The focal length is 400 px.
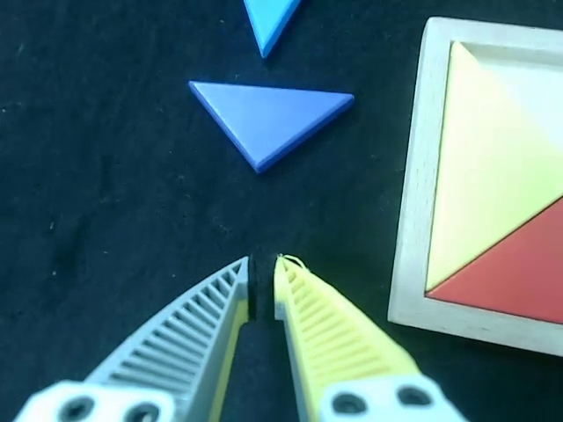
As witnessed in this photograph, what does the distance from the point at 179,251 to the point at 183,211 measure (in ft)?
0.05

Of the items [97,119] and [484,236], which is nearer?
[484,236]

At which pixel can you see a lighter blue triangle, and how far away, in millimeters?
[270, 22], 164 millimeters

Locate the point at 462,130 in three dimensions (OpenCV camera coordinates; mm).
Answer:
(71, -28, 150)

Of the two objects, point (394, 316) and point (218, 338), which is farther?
point (394, 316)

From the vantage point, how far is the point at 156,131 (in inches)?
6.46

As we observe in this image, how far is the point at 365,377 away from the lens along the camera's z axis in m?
0.08

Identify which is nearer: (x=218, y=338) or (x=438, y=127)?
(x=218, y=338)

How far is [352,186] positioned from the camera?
0.15m

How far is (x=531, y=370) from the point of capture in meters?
0.13

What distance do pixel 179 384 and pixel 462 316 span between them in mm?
100

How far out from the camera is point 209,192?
0.513ft

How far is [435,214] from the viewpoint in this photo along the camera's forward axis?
0.14 meters

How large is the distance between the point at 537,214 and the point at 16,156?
20.3 cm

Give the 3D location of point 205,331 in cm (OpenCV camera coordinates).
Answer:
(-1.6, 3.0, 9.5)

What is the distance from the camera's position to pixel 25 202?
0.533 feet

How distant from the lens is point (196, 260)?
15.1 centimetres

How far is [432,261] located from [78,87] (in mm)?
159
